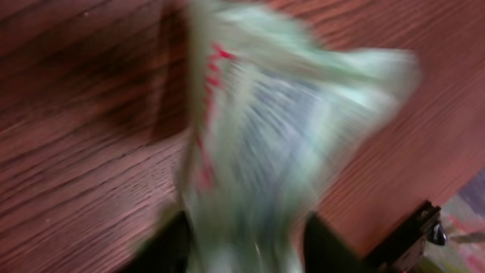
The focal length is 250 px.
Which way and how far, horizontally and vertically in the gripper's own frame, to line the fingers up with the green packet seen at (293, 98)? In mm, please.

35 mm to the right; 22 mm up

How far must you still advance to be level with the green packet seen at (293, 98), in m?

0.091 m

